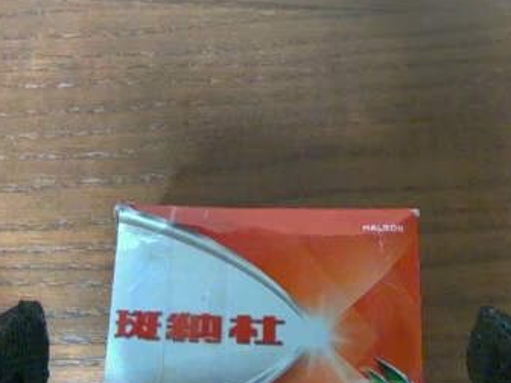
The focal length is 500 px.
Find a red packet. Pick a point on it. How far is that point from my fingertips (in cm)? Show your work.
Where the fingertips would meet: pixel (256, 346), depth ~ 9.5 cm
Red packet: pixel (266, 339), depth ~ 10.4 cm
Ahead = object depth - fingertip depth = 10.4 - 9.5 = 0.9 cm
Right of the fingertips ~ 0.2 cm
Down from the fingertips ~ 0.2 cm
Total distance = sqrt(ahead**2 + right**2 + down**2) = sqrt(0.9**2 + 0.2**2 + 0.2**2) = 0.9 cm
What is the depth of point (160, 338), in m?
0.105
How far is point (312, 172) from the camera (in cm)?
14.8
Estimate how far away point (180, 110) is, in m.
0.153
